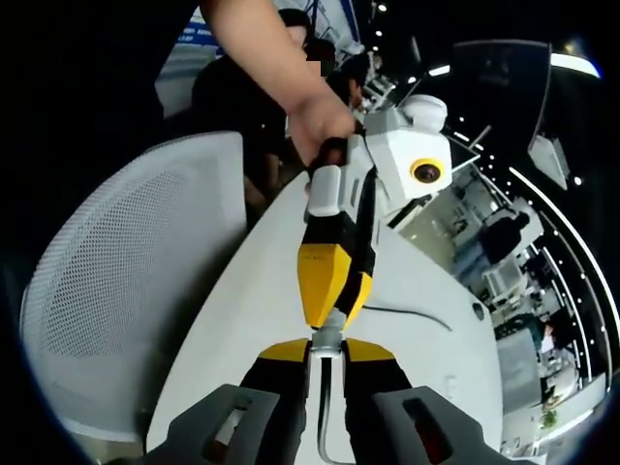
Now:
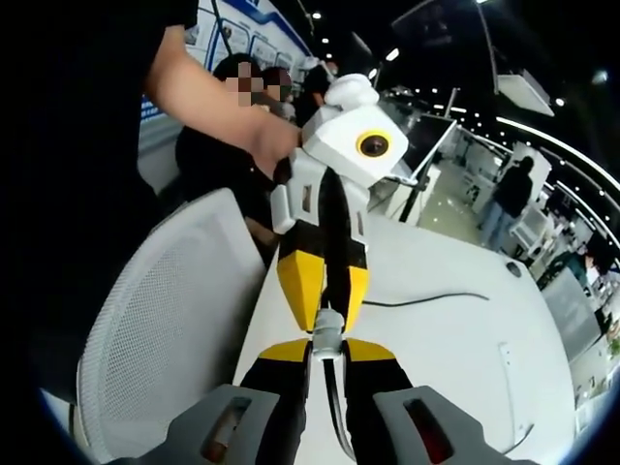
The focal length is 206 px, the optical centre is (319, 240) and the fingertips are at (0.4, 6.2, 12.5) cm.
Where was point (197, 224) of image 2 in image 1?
[193, 161]
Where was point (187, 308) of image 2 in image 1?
[155, 248]
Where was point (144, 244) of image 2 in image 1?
[132, 164]
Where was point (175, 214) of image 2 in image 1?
[176, 142]
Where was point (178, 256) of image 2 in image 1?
[161, 189]
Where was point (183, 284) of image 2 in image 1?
[157, 220]
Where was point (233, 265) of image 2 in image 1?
[217, 218]
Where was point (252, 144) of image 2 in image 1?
[295, 107]
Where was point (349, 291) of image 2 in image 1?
[357, 295]
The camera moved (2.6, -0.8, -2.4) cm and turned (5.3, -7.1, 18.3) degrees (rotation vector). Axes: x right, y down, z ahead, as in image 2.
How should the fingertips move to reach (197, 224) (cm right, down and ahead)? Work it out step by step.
Same point in image 1: (193, 161)
Lens distortion: too large to triangulate
Depth by eye ≈ 26.9 cm
Right of the camera ≈ -18.3 cm
Down from the camera ≈ -2.4 cm
From the fingertips = (right, down, depth) - fingertips = (-18.3, -2.4, 26.9) - (0.4, 6.2, 12.5) = (-18.7, -8.6, 14.4) cm
Is that point where the fingertips would close? no
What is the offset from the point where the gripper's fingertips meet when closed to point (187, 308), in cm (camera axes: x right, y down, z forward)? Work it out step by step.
Same point in image 1: (155, 248)
Lens distortion: too large to triangulate
Depth by eye ≈ 23.9 cm
Right of the camera ≈ -18.9 cm
Down from the camera ≈ 9.8 cm
From the fingertips = (right, down, depth) - fingertips = (-18.9, 9.8, 23.9) - (0.4, 6.2, 12.5) = (-19.3, 3.6, 11.4) cm
Is that point where the fingertips would close? no
